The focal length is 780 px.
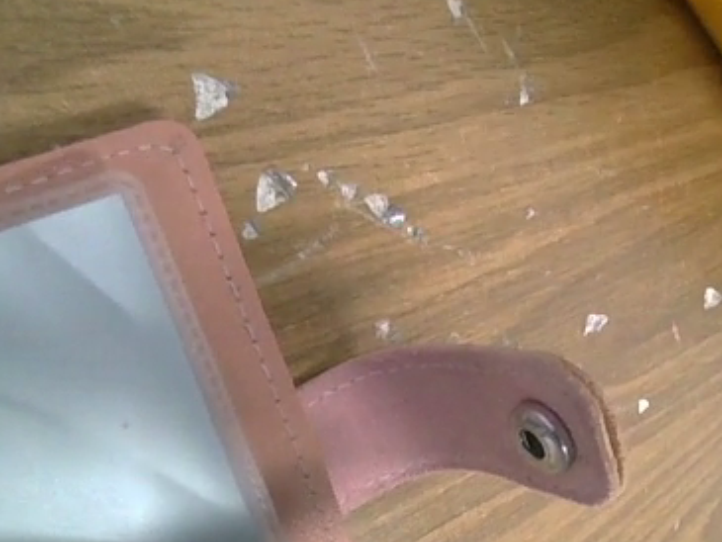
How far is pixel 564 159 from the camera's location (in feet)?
0.51

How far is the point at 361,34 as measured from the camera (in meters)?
0.12

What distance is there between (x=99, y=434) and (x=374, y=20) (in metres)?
0.07

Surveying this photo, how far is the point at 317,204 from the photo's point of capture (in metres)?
0.12

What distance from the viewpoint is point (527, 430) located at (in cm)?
9.8

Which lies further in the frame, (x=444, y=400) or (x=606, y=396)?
(x=606, y=396)

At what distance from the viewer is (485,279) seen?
139 millimetres

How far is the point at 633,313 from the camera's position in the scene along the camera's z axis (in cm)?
16.9

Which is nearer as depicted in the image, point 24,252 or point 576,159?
point 24,252

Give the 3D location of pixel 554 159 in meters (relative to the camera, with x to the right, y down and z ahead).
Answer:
(0.038, -0.021, 0.152)

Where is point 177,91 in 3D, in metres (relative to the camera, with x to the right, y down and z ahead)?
(-0.024, -0.023, 0.104)

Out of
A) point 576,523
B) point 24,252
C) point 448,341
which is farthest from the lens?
point 576,523

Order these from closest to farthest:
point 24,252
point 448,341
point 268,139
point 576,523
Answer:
point 24,252 → point 268,139 → point 448,341 → point 576,523

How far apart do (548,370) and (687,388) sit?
10.8cm

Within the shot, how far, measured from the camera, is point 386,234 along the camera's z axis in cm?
12.5

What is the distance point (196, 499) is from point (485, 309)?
2.45 inches

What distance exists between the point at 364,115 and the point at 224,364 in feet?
0.15

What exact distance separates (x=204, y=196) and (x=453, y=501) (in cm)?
6.8

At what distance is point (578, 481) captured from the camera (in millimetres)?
95

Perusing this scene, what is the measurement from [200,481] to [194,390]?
12 millimetres

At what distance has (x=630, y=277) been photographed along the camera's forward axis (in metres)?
0.17

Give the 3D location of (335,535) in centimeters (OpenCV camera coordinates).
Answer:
(-0.4, 4.0, 11.4)

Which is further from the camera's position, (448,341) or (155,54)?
(448,341)
